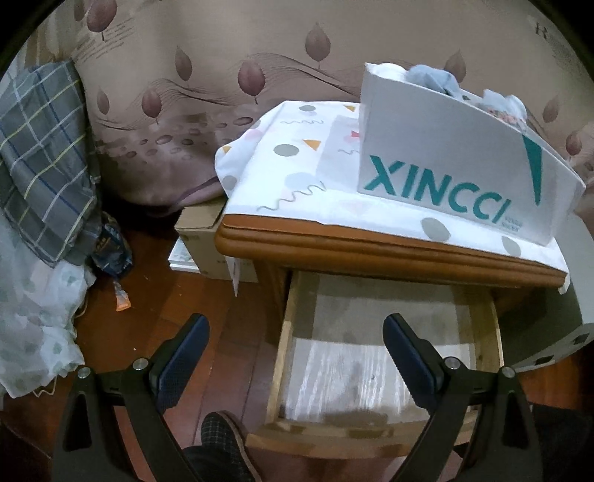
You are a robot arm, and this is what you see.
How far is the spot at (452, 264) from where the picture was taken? Approx. 7 inches.
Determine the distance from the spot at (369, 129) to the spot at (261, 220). Approx. 5 inches.
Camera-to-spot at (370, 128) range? Approx. 6 inches.
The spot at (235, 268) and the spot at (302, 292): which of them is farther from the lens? The spot at (302, 292).
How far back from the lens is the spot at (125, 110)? Approx. 15 inches.
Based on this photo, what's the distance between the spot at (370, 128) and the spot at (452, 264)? Approx. 5 inches.
